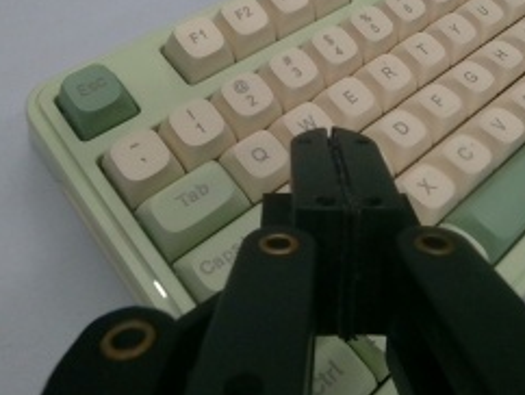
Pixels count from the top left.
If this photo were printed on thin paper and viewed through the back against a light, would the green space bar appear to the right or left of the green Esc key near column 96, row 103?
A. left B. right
A
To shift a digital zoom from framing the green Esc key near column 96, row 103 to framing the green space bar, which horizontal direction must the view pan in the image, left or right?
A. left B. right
B
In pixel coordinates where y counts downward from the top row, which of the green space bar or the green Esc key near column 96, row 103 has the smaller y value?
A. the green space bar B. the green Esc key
B
